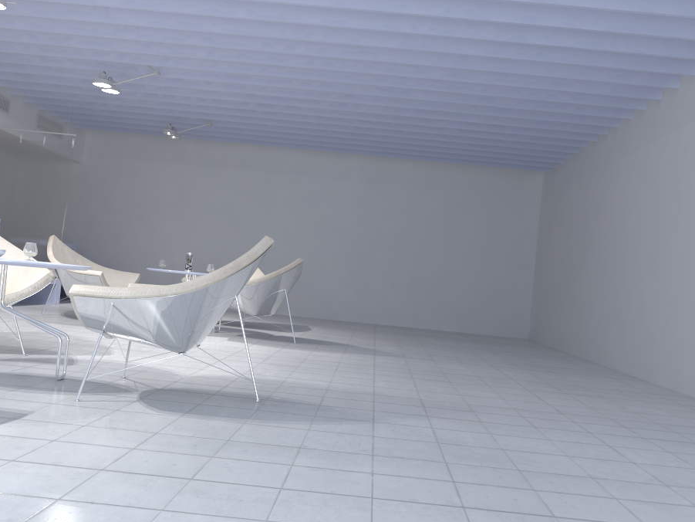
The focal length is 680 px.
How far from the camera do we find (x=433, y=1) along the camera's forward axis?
470 centimetres

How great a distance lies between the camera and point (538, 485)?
2.14 meters

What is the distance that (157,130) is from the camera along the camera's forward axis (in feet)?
32.0

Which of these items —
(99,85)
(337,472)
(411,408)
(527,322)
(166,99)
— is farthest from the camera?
(527,322)

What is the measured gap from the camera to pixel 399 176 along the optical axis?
1038 centimetres

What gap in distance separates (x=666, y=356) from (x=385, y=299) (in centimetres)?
533

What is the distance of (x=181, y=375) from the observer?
3.67 m

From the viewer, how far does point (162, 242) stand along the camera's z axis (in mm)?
10492

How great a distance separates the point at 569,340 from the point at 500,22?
4.54 metres

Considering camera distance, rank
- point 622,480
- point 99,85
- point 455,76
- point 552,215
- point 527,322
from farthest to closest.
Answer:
point 527,322 > point 552,215 > point 99,85 > point 455,76 > point 622,480

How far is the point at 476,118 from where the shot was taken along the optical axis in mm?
7461

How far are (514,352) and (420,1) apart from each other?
407 centimetres

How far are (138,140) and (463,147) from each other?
5.01m

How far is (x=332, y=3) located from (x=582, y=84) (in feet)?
8.38

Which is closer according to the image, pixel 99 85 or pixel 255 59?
pixel 255 59

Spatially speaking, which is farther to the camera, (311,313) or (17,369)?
(311,313)

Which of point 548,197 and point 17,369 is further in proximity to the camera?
point 548,197

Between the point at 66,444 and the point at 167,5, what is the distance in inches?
154

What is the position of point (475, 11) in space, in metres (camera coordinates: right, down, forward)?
(0.88, -1.70, 4.68)

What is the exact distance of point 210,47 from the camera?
20.3 ft

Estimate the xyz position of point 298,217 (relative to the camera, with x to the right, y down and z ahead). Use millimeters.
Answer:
(-737, -661, 10422)

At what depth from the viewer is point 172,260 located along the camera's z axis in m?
10.5

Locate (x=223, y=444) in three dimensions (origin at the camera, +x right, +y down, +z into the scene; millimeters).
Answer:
(-416, 615, 2297)
